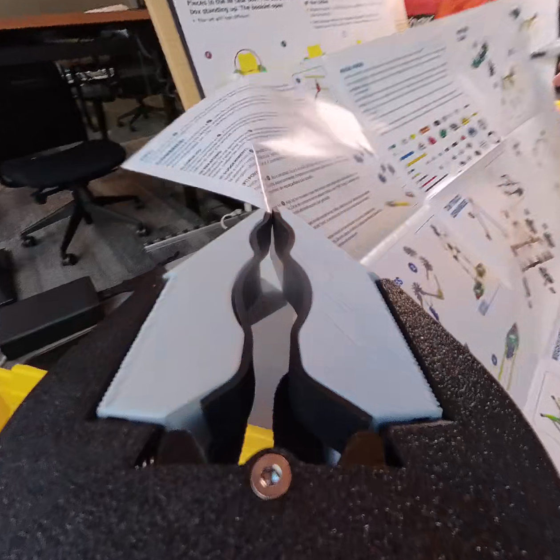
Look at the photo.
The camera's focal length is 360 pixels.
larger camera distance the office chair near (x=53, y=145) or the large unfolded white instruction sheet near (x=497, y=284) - The office chair
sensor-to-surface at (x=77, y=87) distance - 103.7 inches
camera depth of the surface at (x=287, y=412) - 12.1 inches
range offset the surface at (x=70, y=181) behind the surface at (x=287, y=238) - 58.4 inches
